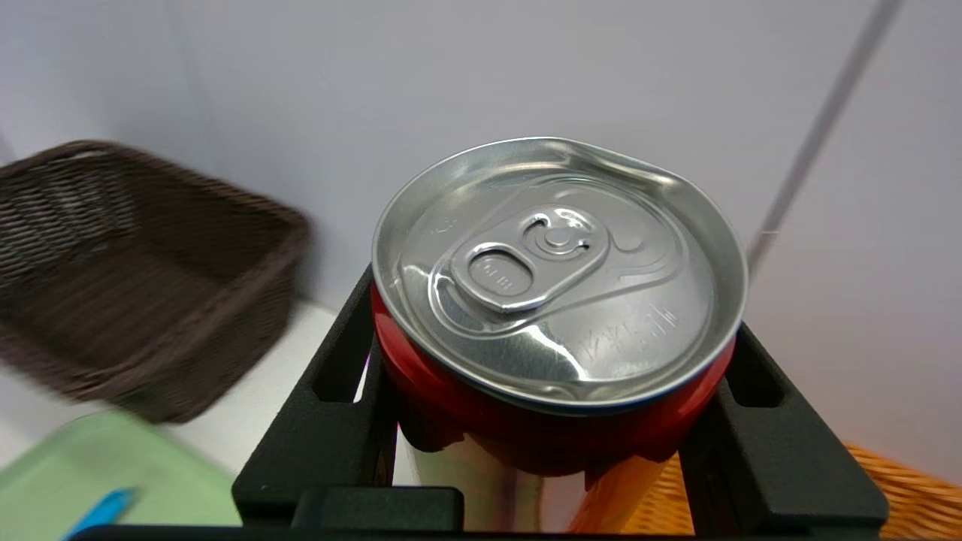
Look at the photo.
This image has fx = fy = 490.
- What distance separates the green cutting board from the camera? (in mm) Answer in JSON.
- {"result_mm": 317}
